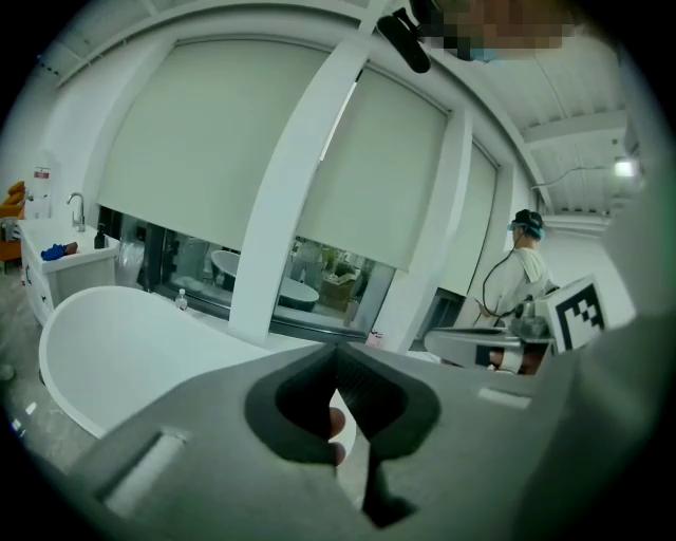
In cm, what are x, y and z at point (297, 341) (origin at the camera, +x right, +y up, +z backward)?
(-29.1, -50.1, -103.7)

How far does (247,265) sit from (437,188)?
1278 mm

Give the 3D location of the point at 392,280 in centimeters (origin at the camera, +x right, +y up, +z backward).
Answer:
(40.8, -8.2, -118.9)

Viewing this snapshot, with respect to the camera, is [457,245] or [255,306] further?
[457,245]

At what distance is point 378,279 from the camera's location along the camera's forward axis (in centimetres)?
133.0

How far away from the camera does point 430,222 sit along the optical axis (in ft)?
3.194

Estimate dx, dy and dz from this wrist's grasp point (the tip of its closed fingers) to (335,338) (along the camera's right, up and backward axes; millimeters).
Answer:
(-38, -478, -1065)

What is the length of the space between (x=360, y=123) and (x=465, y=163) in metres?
0.751

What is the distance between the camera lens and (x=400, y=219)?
3.146ft

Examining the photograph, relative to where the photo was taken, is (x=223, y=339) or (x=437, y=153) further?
(x=437, y=153)

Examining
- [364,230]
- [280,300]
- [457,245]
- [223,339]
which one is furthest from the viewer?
[280,300]

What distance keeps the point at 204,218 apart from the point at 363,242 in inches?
35.39

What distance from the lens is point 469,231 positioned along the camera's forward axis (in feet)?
3.626

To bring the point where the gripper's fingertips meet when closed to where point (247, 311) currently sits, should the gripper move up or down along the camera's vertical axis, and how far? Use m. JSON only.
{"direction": "down", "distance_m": 0.155}

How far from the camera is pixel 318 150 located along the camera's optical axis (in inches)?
25.71

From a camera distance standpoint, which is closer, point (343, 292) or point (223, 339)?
point (223, 339)

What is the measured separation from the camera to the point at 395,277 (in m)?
1.166

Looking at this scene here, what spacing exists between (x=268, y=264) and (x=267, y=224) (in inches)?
7.27

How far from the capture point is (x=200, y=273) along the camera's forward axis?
1180mm

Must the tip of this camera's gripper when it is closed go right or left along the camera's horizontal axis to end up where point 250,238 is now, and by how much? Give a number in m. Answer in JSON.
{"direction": "left", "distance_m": 0.410}

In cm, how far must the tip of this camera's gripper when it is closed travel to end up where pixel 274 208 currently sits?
71.3

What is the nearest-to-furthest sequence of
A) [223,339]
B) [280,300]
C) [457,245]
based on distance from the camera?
[223,339] < [457,245] < [280,300]

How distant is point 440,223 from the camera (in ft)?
2.945

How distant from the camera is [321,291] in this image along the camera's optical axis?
1493 millimetres

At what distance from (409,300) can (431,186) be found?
82.2 centimetres

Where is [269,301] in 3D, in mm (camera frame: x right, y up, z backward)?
(-341, -157, -744)

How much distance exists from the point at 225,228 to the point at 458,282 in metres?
1.687
